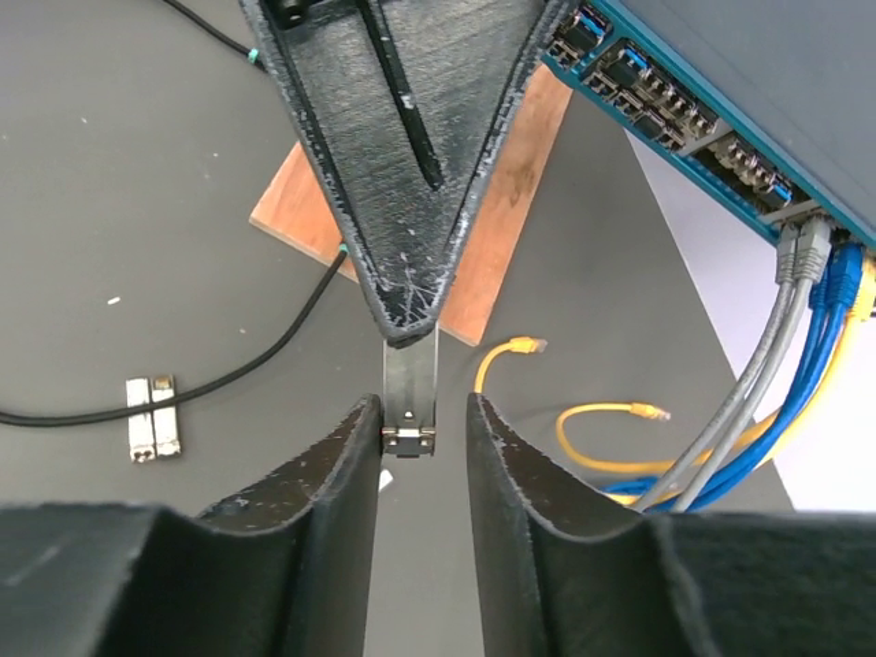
Splitting the picture with one vertical line so the plug and the switch port land on different sides, which side gets the plug: right or left?
left
If they were exactly equal in size, which would fill less of the frame: the switch port or the plug?
the switch port
If the camera fired its flash, would the plug catch less of that light than the switch port?
no
After mirroring the image horizontally, which of the two has the smaller x coordinate, the switch port or the plug?
the switch port
